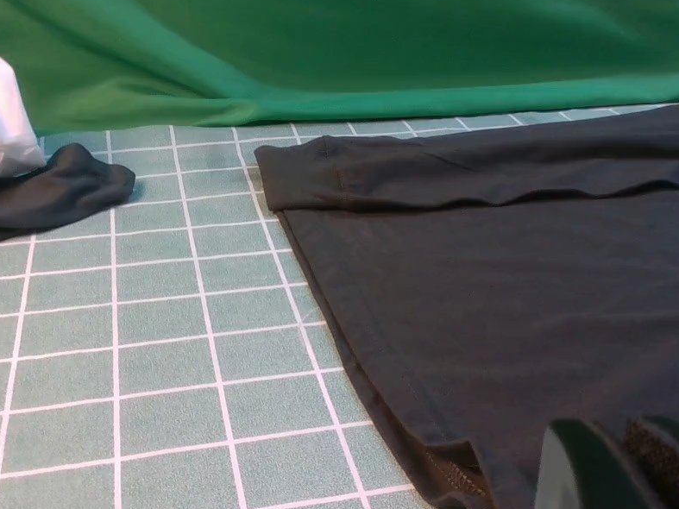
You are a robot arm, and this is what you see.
Find the distance between pixel (381, 449) and the camera.
A) 33.3 cm
B) 51.3 cm

A

Let me know the depth of pixel (282, 303).
A) 20.6 cm
B) 87.6 cm
C) 180.8 cm
D) 42.4 cm

D

Of pixel (465, 124) and pixel (307, 506), is the latter farther from the camera?
A) Yes
B) No

B

Need depth of pixel (430, 13) from the camera.
A) 120.3 cm
B) 446.0 cm
C) 231.6 cm
D) 62.5 cm

D

What's the depth to pixel (242, 407)?
A) 16.6 cm
B) 35.3 cm

B

